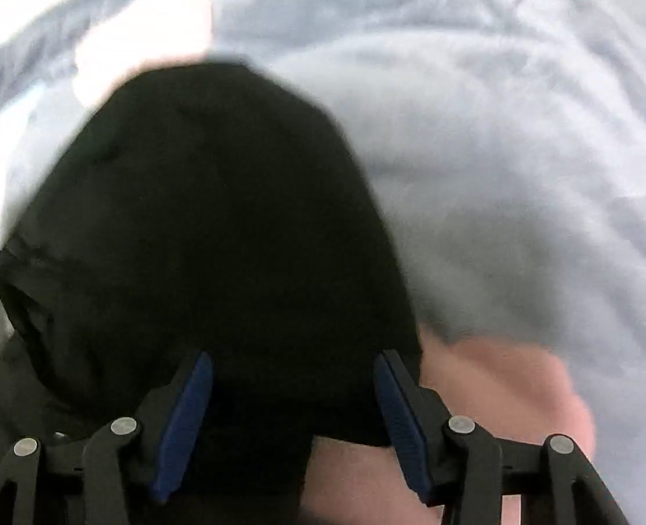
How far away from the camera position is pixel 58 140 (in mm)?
272

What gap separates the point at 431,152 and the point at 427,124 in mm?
20

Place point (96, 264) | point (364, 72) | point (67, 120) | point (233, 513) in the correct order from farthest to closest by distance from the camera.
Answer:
point (67, 120), point (364, 72), point (96, 264), point (233, 513)

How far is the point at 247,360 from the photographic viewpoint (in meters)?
0.146

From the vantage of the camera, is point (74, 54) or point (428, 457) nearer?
point (428, 457)

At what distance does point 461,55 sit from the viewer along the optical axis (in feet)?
0.631

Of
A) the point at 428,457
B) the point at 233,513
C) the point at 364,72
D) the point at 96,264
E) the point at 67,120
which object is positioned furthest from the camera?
the point at 67,120

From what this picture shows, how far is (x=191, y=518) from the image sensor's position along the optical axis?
0.400 ft

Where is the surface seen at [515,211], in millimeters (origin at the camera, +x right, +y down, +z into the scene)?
(92, -24, 152)

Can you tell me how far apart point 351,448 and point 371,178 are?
128 millimetres

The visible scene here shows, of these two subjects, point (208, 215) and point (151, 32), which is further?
point (151, 32)

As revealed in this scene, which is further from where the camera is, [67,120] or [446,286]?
[67,120]

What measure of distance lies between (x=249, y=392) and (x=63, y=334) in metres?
0.114

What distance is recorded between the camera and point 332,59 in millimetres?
218

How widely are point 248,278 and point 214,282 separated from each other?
0.053ft

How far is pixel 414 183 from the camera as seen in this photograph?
0.558ft

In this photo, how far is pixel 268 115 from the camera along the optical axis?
183 millimetres

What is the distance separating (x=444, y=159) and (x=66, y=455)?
192 millimetres

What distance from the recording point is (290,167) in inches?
6.83

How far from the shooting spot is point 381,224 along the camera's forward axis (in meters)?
0.166

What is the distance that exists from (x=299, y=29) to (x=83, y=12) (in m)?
0.384

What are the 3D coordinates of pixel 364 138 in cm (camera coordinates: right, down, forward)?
(2.4, -6.7, 18.7)

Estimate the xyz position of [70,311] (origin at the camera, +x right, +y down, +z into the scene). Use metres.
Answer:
(-0.138, 0.027, 0.160)
